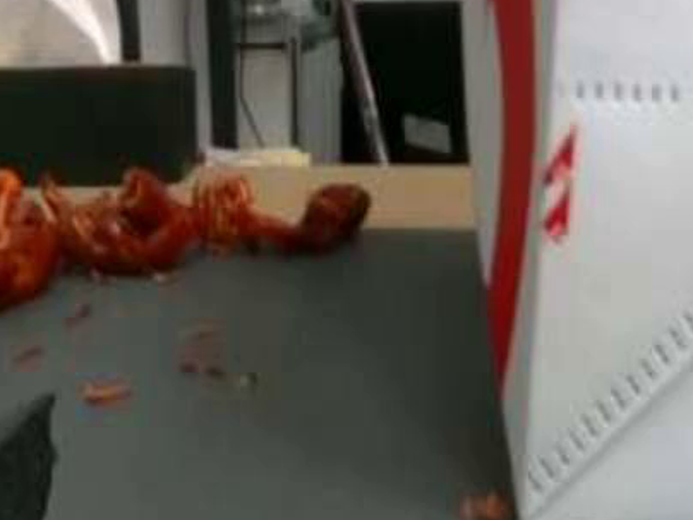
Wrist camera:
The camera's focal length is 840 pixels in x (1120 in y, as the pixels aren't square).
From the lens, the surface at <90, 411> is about 31.3 centimetres away.
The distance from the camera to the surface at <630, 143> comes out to 21.4 centimetres.
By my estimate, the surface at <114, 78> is 72.5 centimetres from the camera.
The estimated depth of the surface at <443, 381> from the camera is 33.0 centimetres.
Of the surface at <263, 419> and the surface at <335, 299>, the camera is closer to the surface at <263, 419>.
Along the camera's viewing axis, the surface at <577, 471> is 22.4 centimetres out.
